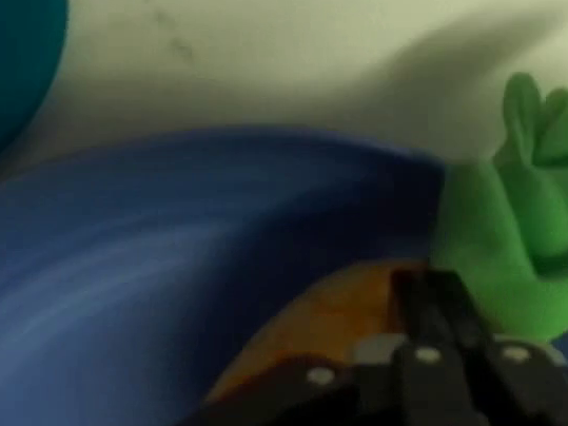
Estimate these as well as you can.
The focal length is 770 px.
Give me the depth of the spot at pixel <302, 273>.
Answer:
~21.7 centimetres.
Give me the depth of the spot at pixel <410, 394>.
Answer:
~11.2 centimetres.
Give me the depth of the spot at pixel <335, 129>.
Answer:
~21.0 centimetres.
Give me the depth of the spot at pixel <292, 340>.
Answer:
~17.5 centimetres.
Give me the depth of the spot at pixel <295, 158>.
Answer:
~18.7 centimetres.
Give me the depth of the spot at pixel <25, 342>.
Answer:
~20.3 centimetres.
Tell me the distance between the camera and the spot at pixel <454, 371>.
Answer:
~12.2 centimetres.
